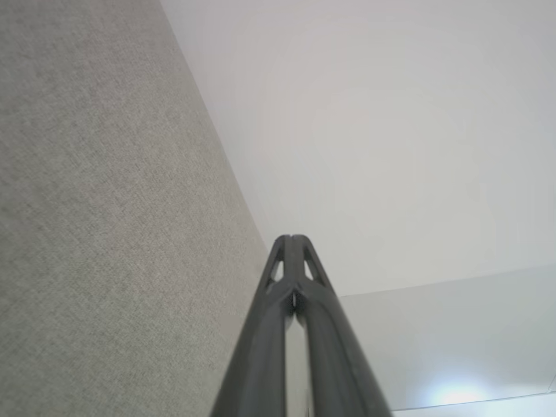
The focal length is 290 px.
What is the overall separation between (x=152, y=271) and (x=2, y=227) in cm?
9.7

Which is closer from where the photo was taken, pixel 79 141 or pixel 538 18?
pixel 79 141

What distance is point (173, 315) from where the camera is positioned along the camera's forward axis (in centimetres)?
22.3

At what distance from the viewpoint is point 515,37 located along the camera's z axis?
12.52 inches

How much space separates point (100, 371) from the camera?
0.164 m

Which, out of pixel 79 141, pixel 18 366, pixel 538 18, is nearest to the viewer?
pixel 18 366

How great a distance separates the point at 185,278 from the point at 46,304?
0.357 feet

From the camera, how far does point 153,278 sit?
0.210 m

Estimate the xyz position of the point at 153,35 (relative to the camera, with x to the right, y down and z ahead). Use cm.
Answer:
(-12.9, -18.0, 28.4)

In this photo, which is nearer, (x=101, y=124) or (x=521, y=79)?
(x=101, y=124)

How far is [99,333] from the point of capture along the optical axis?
166 millimetres

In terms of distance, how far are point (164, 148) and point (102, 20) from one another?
4.19 inches

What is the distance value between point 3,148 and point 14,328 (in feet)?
0.276

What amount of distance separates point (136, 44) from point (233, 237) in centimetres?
22.4

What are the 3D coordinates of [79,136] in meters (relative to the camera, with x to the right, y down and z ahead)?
(-0.122, -0.044, 0.172)

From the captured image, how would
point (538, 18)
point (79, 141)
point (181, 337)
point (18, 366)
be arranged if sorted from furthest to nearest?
point (538, 18) → point (181, 337) → point (79, 141) → point (18, 366)

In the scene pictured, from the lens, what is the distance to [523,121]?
37.6 cm

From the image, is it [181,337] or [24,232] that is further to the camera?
[181,337]

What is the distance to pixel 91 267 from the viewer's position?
6.56 inches

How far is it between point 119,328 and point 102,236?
0.192 ft

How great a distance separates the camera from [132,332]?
0.187 metres

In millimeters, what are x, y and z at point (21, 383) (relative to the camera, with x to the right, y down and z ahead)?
(-118, 81, 129)

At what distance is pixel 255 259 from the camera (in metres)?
0.421
